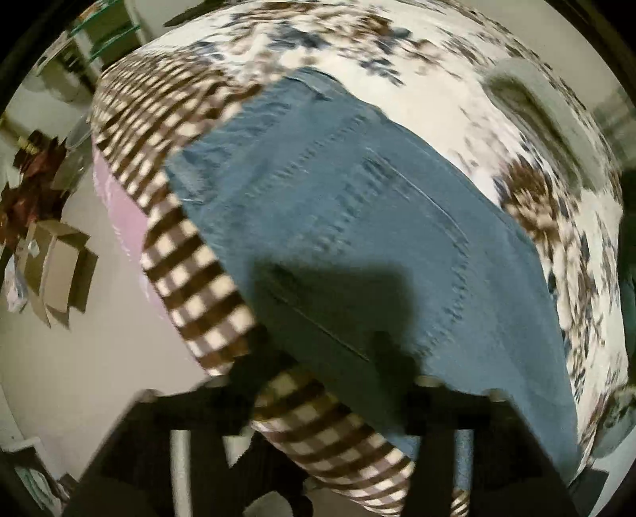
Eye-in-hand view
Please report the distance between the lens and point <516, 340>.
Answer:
188 mm
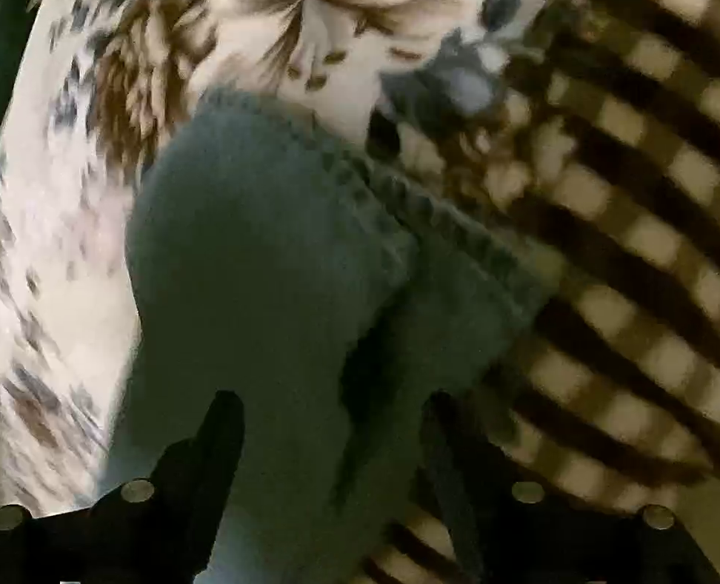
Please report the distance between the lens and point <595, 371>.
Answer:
128 mm
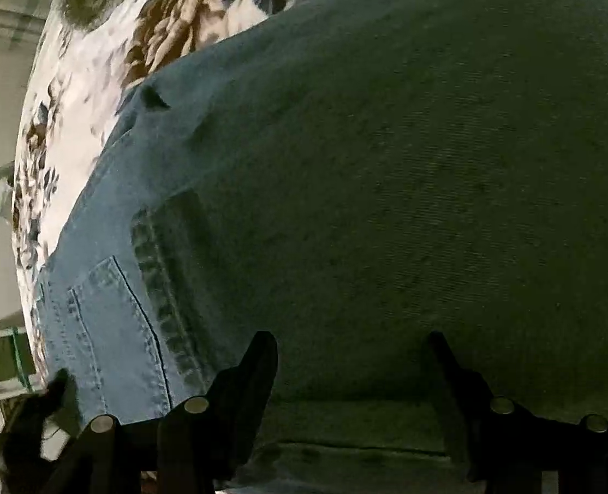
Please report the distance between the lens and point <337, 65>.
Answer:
124 mm
